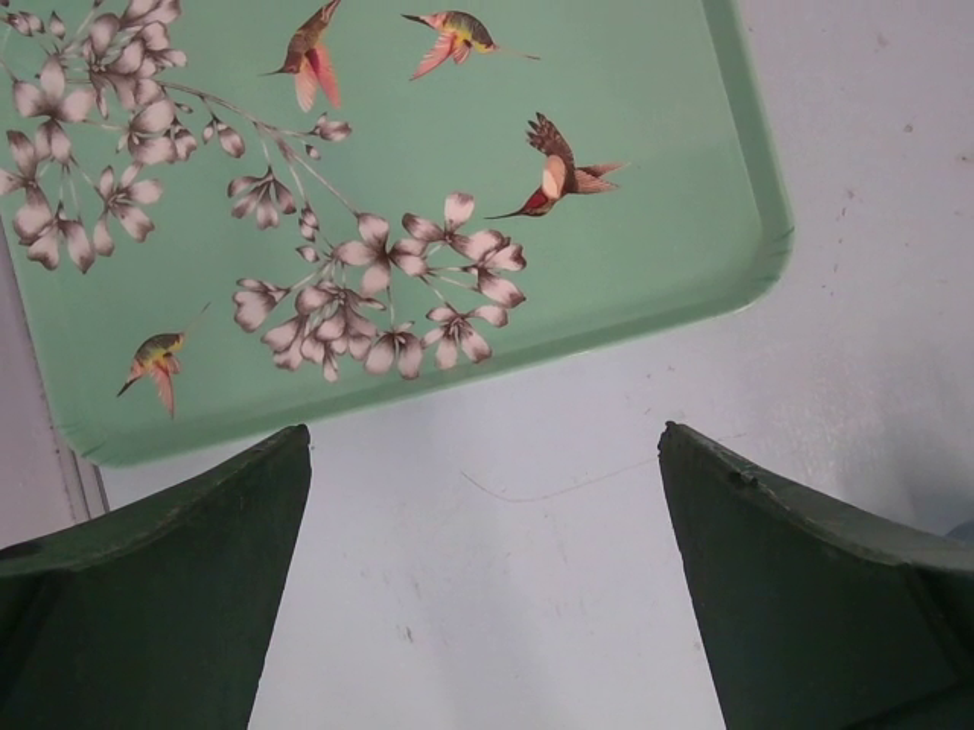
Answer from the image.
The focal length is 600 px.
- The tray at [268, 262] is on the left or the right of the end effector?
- Hmm, left.
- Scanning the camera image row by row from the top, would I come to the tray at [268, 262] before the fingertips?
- Yes.
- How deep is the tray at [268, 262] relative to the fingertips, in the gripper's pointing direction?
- 8 in in the pointing direction.
